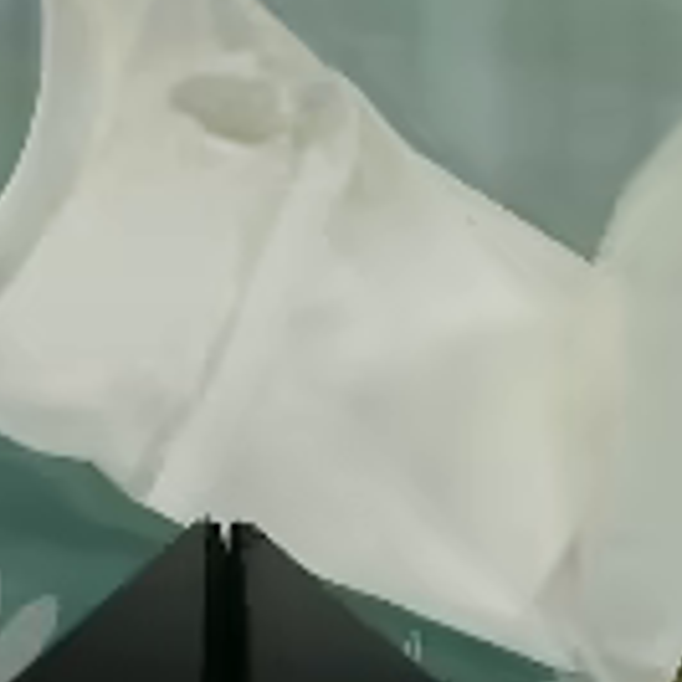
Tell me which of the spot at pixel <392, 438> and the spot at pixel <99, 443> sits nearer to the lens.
Looks like the spot at pixel <99, 443>.
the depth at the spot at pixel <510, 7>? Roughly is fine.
It's about 0.51 meters away.
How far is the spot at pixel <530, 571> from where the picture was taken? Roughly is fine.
It's 0.49 meters away.
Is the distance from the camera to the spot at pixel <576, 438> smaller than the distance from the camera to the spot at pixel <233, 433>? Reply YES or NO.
NO
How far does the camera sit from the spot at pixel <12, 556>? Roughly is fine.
The depth is 0.37 meters.
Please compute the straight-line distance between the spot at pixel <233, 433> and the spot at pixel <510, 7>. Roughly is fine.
Estimated: 0.22 meters.
